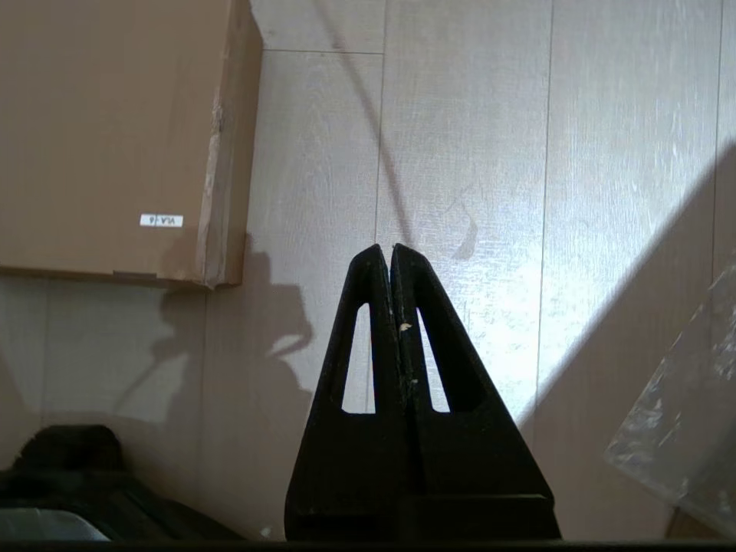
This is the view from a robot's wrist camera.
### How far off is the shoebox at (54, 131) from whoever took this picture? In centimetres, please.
About 44.9 cm

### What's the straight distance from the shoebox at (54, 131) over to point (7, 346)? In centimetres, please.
About 31.7 cm

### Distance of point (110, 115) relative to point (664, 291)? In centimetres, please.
About 63.8 cm

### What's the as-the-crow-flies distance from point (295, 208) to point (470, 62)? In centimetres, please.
About 27.4 cm

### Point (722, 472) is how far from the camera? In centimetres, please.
About 57.0 cm

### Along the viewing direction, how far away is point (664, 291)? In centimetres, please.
About 60.1 cm

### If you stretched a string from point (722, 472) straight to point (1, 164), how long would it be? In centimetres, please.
About 82.4 cm

